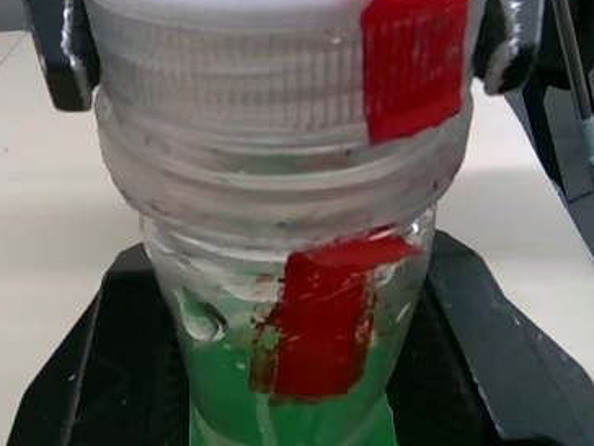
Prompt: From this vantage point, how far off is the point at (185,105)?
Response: It's 0.052 m away.

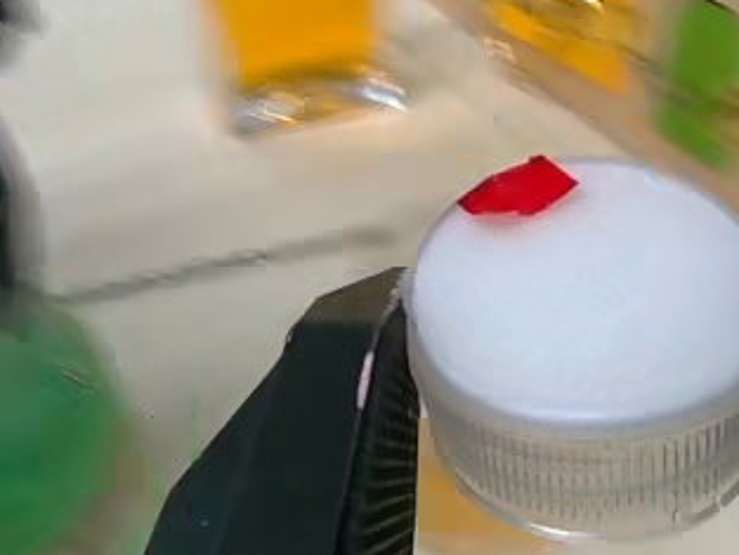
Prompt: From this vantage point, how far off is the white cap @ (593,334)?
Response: It's 0.077 m away.

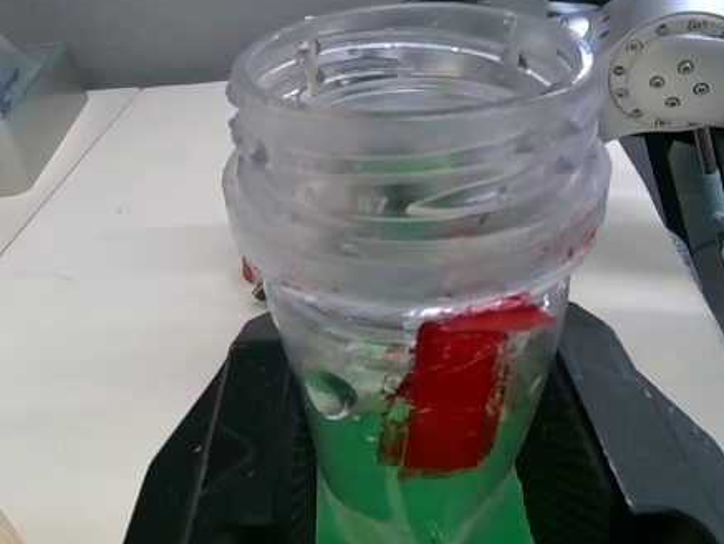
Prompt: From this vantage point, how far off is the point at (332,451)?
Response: It's 0.072 m away.

